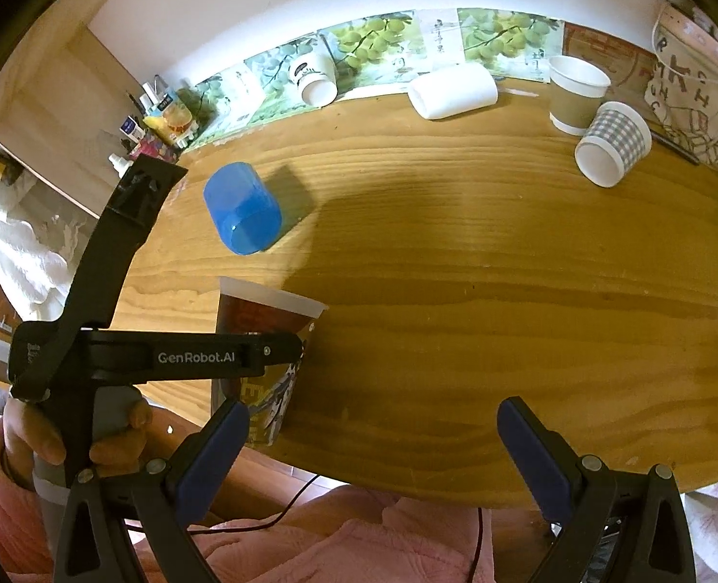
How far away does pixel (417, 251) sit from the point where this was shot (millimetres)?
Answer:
around 248 mm
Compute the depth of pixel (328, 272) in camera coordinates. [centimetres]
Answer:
around 26.8 cm
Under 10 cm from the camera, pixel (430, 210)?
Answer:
nope
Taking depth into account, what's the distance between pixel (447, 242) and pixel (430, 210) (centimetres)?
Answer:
around 3.9 cm
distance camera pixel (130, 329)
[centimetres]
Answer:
around 35.3 cm
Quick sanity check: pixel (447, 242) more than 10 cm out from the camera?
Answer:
yep
